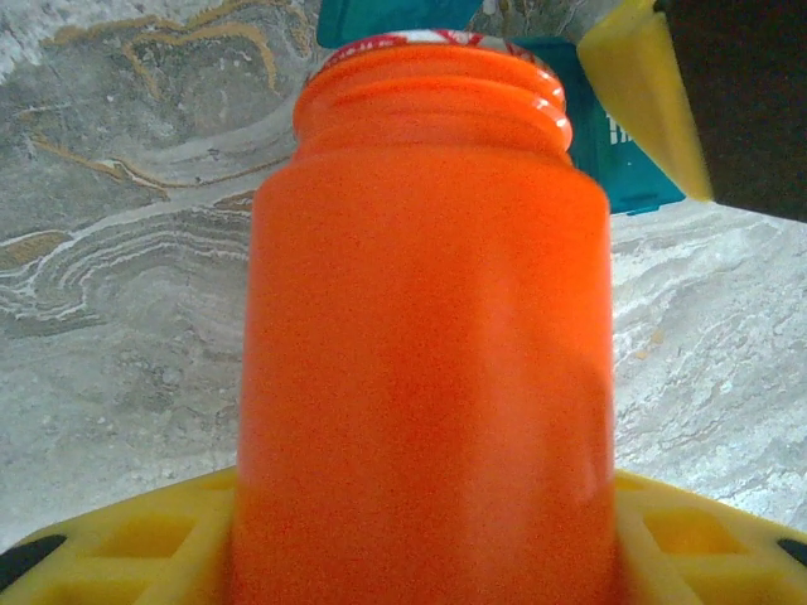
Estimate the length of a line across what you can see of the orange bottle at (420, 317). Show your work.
Actual span ≈ 4.8 cm
Opposite edges: (247, 317), (610, 317)
Span in pixels = 610 - 247 = 363 px
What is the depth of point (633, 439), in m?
0.161
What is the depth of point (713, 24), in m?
0.064
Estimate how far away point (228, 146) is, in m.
0.110
